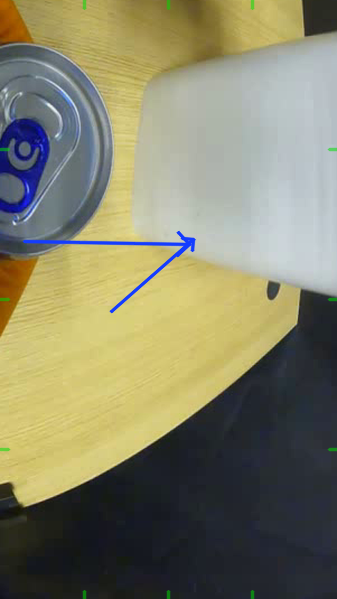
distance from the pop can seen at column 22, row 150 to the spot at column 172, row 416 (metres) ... 0.458
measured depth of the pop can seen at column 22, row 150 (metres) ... 0.099
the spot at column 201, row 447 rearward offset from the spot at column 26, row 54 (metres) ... 0.735
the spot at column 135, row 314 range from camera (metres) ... 0.384
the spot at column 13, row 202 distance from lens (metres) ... 0.105
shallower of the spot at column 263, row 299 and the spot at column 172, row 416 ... spot at column 172, row 416
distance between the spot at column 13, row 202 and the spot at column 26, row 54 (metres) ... 0.050
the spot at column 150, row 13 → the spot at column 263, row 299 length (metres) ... 0.479
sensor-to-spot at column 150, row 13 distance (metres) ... 0.265
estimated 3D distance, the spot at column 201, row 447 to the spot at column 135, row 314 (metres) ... 0.577
